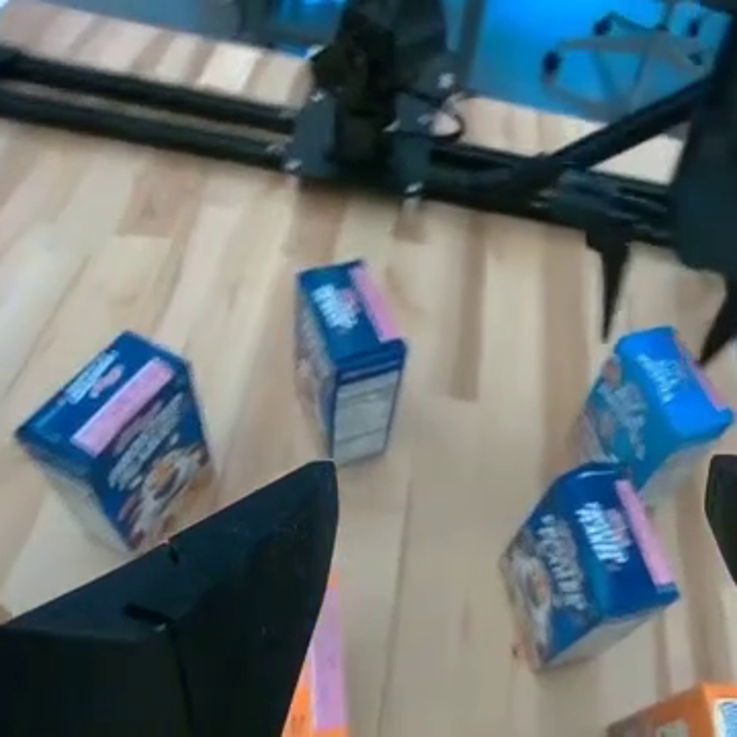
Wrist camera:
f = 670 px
Question: What's the approach-axis offset to the orange box at 324,672 from the fingertips? Give it in mm. Leave out the unit.
Answer: 115

Question: how much do i slide the jaws over and up or down so they're lined up on the orange box at 324,672
Give it in mm. Leave out the unit. Positive means right and up.
Answer: -66, -151

Question: what's the forward distance to the blue box at 347,338 from the fingertips along the gripper's pointing direction
Give it in mm. Leave out the unit.
Answer: 255

Question: Relative to the gripper, how far over to the left or right is the blue box at 347,338? Give it in mm. Leave out the unit. Positive means right.
Answer: -74

